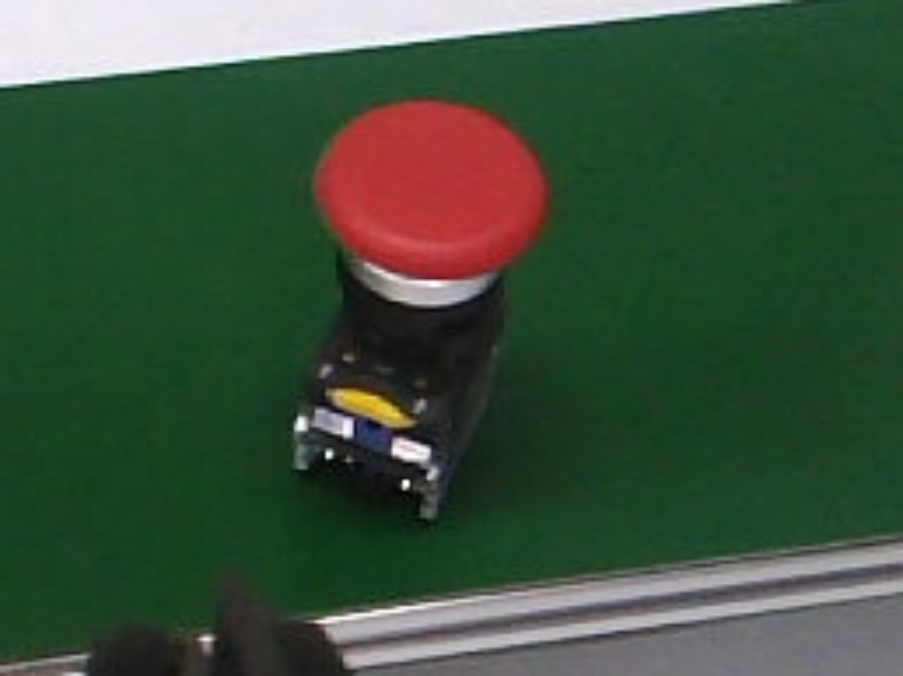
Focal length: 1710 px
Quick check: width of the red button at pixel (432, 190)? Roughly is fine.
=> roughly 38 mm
